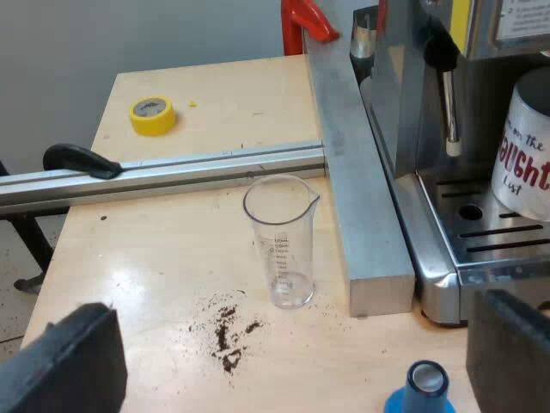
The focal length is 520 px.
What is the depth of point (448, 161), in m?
0.47
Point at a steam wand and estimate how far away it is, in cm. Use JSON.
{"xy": [450, 111], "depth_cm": 42.6}
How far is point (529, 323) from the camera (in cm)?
9.6
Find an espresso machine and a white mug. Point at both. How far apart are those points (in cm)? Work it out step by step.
Espresso machine: pixel (447, 52), depth: about 38.5 cm
White mug: pixel (526, 145), depth: about 38.5 cm
Gap in the image plane: about 8.9 cm
Depth gap = 38.5 - 38.5 = 0.0 cm
Straight-line distance = sqrt(gap in the image plane^2 + depth gap^2) = sqrt(8.9^2 + 0.0^2) = 8.9 cm
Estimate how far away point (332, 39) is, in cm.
68.5
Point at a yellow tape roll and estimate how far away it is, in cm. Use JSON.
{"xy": [151, 114], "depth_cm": 66.1}
